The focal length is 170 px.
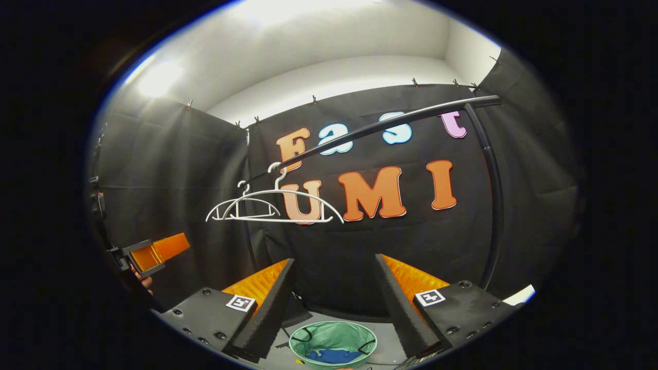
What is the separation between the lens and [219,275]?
0.840m

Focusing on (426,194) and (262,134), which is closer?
(426,194)

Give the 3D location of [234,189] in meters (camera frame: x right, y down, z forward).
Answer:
(-0.800, 0.009, 1.206)

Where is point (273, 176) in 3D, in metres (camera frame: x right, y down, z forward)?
(-0.442, -0.110, 1.230)

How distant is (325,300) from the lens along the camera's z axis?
991mm

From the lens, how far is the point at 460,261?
27.01 inches

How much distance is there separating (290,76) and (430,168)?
1909mm

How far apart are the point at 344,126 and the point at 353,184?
1.514ft

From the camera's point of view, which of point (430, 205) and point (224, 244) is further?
point (224, 244)

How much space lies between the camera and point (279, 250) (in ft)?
3.798

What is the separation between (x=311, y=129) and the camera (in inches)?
45.69

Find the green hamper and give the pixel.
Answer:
(303, 343)

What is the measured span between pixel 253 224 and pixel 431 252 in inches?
50.02

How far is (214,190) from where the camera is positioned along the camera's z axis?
1.025 metres

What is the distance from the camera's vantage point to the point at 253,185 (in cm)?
129.7

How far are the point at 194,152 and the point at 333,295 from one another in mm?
1577

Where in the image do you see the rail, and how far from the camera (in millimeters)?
(370, 128), 277 millimeters

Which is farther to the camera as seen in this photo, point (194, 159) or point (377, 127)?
point (194, 159)

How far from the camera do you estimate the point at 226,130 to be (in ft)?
3.923
